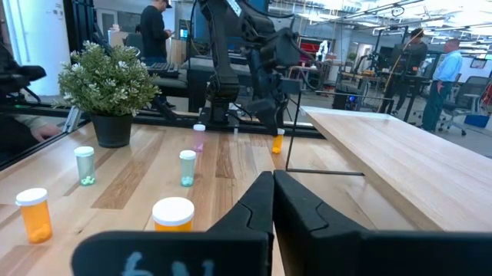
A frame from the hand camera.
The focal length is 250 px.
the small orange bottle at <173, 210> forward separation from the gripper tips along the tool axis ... 5.2 inches.
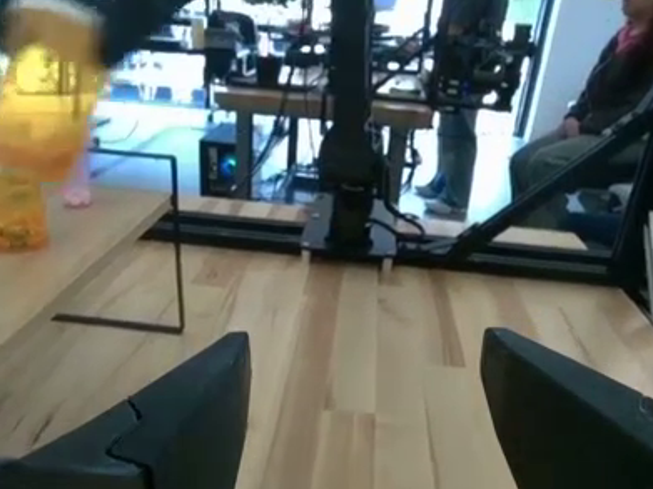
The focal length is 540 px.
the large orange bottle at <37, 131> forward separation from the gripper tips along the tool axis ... 5.0 inches.
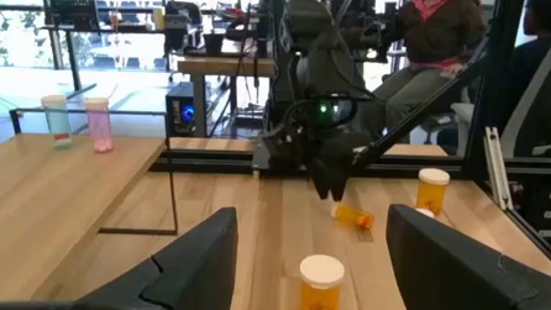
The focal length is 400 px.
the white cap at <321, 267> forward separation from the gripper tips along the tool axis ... 9.9 inches.
